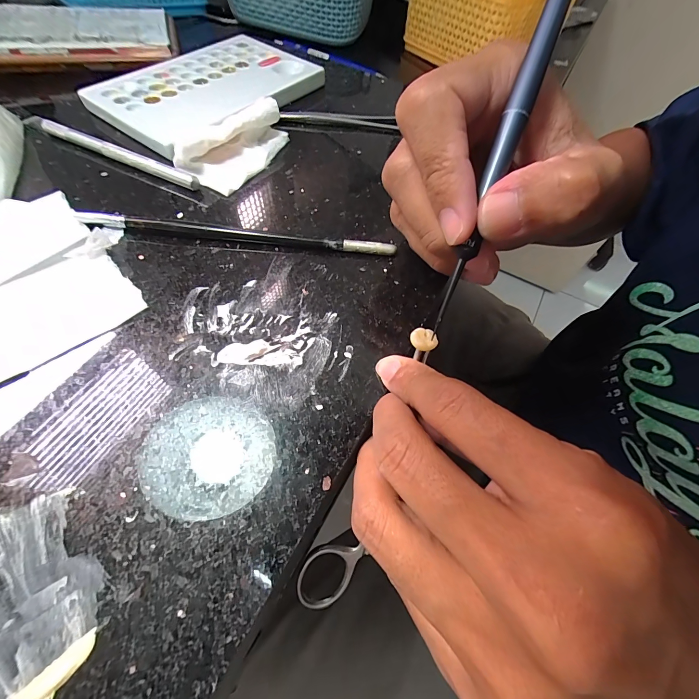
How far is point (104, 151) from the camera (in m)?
0.193
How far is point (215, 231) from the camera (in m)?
0.167
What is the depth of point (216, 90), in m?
0.234
